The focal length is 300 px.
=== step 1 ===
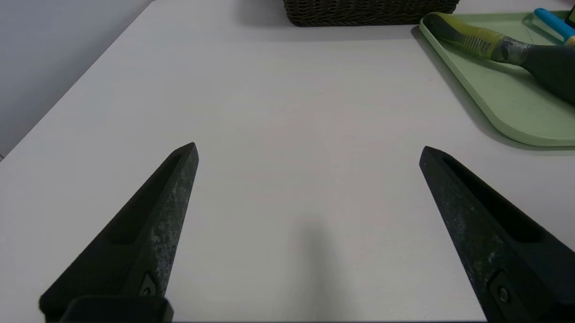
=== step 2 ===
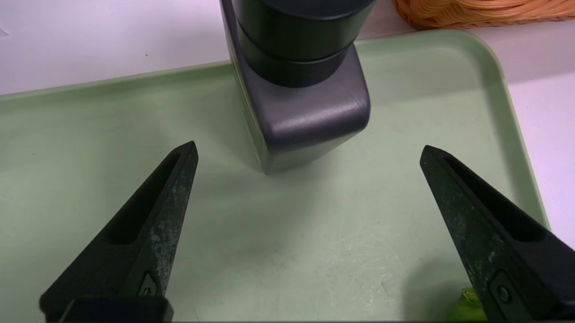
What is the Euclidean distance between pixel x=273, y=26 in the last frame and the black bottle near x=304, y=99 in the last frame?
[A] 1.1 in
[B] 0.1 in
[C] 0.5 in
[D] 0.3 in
[A]
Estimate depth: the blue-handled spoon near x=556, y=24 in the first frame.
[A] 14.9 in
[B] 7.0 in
[A]
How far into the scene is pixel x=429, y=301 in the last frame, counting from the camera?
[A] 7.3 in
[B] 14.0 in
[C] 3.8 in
[A]
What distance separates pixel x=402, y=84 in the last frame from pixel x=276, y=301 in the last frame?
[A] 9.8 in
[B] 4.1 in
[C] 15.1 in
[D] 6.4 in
[D]
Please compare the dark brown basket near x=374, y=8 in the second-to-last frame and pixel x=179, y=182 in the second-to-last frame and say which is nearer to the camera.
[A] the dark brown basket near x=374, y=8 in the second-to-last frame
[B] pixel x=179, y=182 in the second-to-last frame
[B]
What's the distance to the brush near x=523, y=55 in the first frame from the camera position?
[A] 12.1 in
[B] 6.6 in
[A]
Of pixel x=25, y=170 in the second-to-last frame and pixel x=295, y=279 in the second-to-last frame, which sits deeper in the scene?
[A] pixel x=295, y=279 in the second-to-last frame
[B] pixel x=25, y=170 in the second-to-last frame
[B]
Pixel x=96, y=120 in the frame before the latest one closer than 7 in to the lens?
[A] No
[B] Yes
[A]
